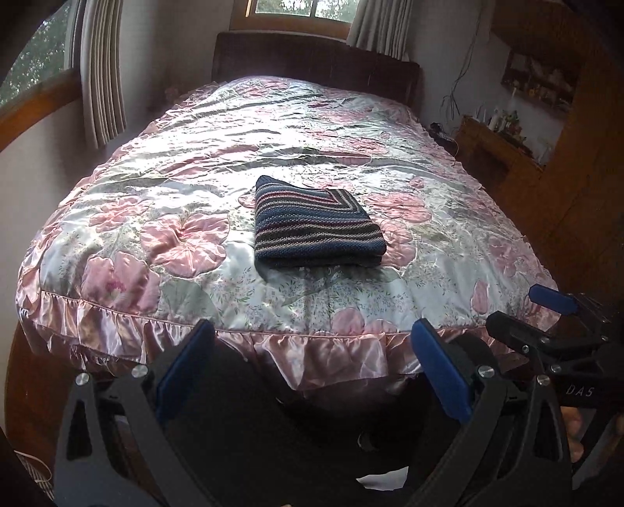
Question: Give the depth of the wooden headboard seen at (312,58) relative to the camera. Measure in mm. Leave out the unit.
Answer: 1509

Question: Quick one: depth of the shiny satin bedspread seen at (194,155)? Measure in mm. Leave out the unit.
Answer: 721

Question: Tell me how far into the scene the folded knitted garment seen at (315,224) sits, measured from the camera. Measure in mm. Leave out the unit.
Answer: 487

